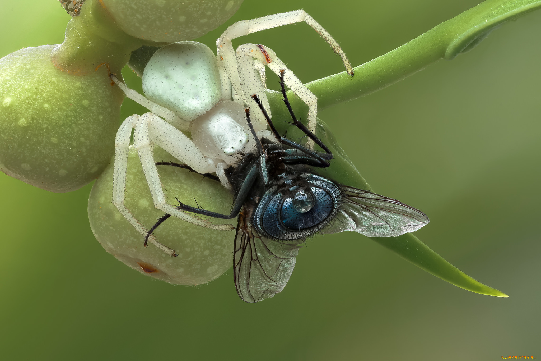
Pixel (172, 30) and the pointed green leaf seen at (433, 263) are 2 centimeters apart.
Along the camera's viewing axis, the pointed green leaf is 3 centimeters out.
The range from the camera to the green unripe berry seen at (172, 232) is 3 centimeters.
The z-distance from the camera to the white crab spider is 3 centimeters.
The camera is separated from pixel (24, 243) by 4 centimeters.
